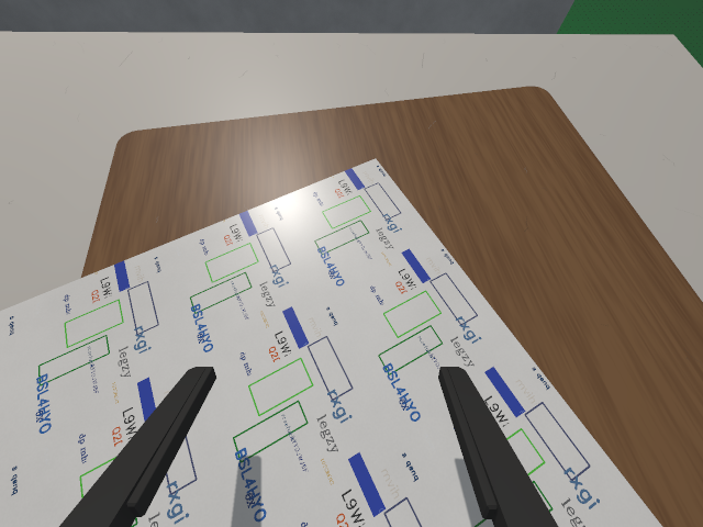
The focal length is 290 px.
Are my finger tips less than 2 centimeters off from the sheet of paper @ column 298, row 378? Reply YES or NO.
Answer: NO
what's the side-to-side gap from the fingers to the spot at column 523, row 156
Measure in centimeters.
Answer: Roughly 11.7 centimeters to the right.
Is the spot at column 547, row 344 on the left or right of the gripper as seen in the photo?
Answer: Looks like right.
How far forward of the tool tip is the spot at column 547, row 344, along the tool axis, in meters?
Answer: 0.033 meters in the pointing direction.
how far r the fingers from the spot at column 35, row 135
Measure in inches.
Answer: My estimate: 10.4 inches.
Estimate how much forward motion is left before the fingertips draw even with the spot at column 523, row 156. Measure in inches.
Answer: About 5.0 inches.
